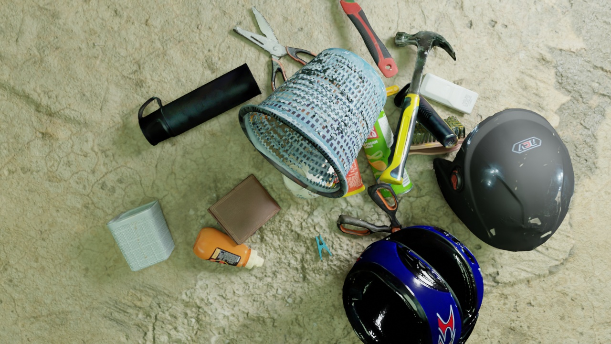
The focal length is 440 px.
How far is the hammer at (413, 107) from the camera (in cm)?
85.6
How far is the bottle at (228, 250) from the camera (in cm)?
91.9
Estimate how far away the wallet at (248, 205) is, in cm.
91.1
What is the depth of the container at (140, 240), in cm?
88.7
